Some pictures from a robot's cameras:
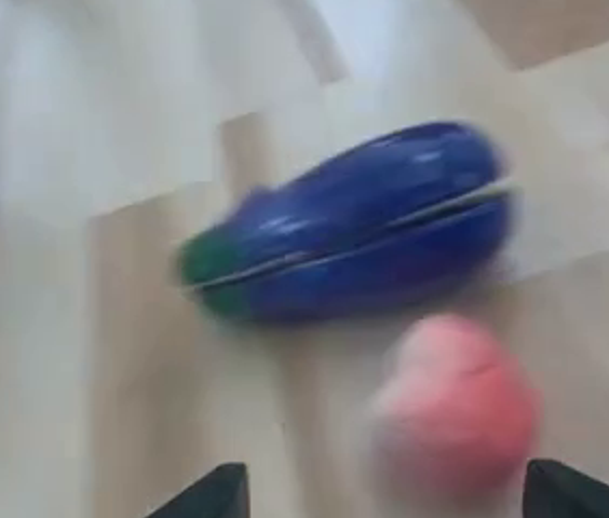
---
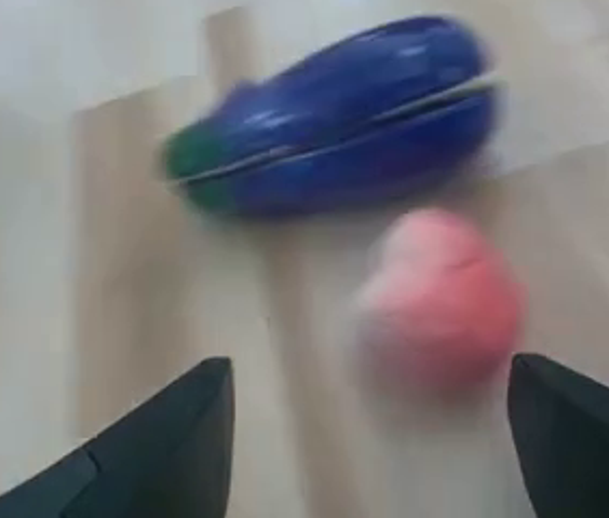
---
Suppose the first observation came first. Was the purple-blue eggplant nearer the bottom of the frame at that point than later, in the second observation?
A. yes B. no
A

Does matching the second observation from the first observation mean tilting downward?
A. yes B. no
A

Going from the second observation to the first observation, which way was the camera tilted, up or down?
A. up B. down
A

